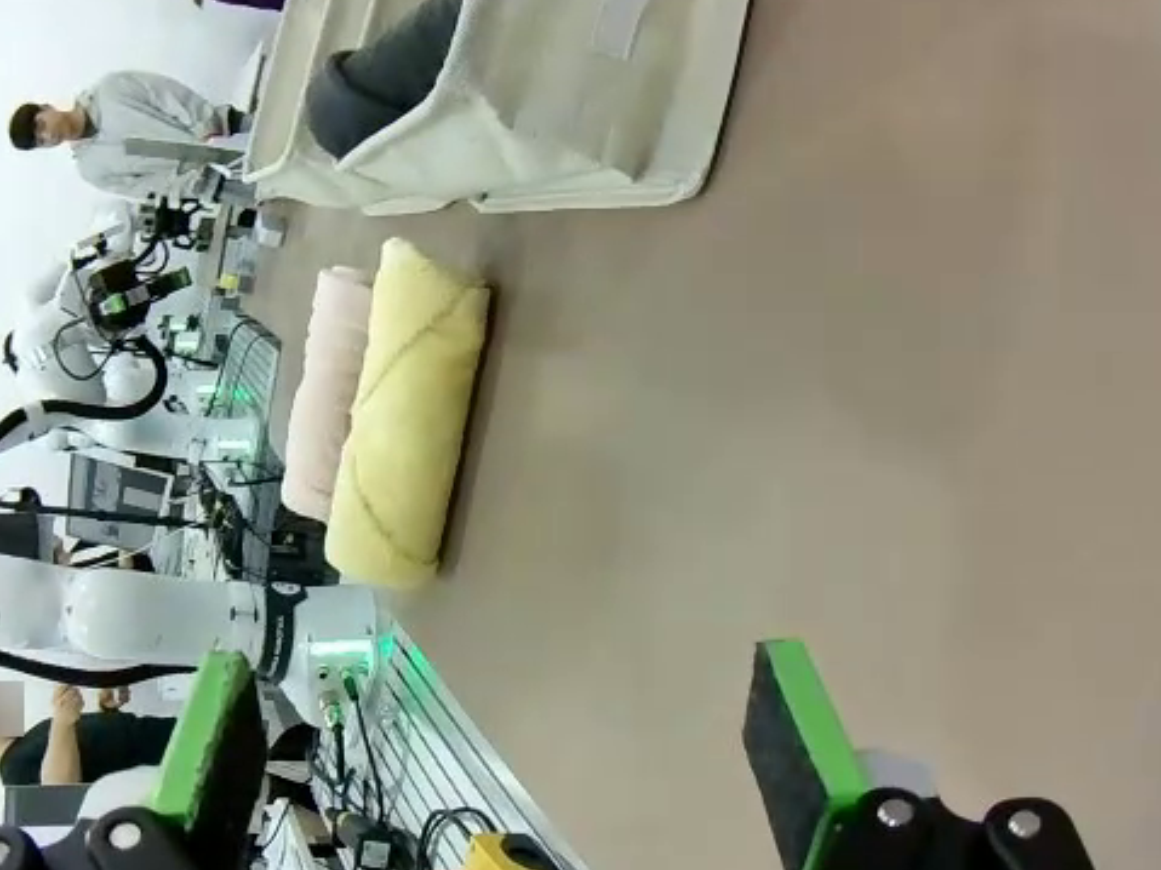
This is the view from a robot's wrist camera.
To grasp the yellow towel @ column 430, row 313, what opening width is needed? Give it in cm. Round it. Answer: Roughly 8 cm
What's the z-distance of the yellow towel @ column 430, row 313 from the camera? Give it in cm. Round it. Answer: Roughly 54 cm
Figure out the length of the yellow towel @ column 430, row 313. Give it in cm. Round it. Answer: Roughly 21 cm
